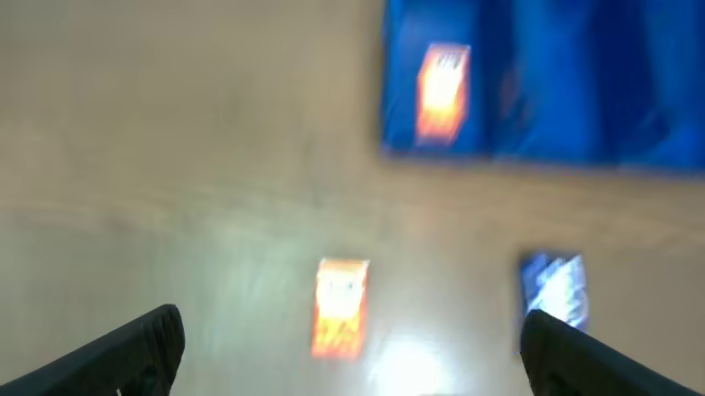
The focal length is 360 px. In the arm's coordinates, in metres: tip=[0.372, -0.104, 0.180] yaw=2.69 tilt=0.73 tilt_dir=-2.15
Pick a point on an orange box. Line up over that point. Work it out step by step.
Orange box: pixel (342, 281)
Where the gripper would land: (332, 304)
Offset right in the picture ≈ 0.007 m
Offset up in the picture ≈ 0.018 m
Picture right, in the arm's axes = (cos(yaw), sin(yaw)) = (cos(2.69), sin(2.69)) = (-0.900, 0.436)
Picture up, in the arm's axes = (-sin(yaw), cos(yaw)) = (-0.436, -0.900)
Move = offset right × picture right + offset up × picture up = 0.007 × (-0.900, 0.436) + 0.018 × (-0.436, -0.900) = (-0.014, -0.013) m
Goal = tip + move = (0.372, -0.104) + (-0.014, -0.013) = (0.358, -0.117) m
Distance to move = √((-0.014)² + (-0.013)²) = 0.019 m
Lined up before the move (within 0.02 m)? 0.019 < 0.02, so yes
